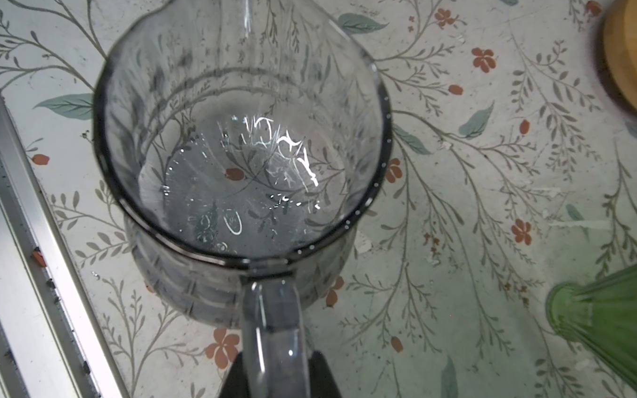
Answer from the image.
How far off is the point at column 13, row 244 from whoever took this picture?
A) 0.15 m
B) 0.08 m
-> A
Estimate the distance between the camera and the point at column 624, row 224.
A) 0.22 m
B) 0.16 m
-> A
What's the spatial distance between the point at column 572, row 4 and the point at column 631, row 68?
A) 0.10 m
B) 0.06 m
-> B
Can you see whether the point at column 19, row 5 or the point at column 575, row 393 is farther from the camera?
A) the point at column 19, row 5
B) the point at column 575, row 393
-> B
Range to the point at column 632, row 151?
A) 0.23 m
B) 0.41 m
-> A
